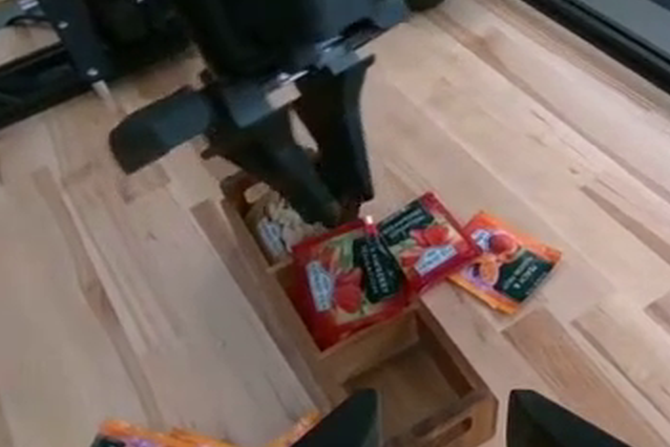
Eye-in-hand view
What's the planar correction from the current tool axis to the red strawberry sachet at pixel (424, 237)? right by 1.0 cm, down by 6.0 cm
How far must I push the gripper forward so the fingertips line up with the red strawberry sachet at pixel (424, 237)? approx. 36.4 cm
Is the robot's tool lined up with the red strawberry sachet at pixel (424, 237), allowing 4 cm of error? nope
